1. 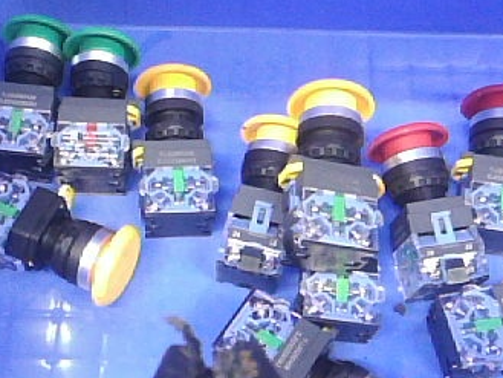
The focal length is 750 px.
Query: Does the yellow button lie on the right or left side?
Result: left
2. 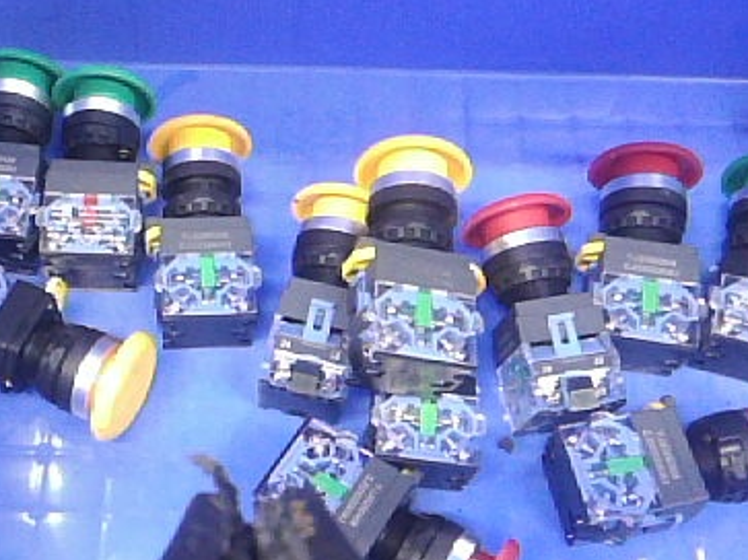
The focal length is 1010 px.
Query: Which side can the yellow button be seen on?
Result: left
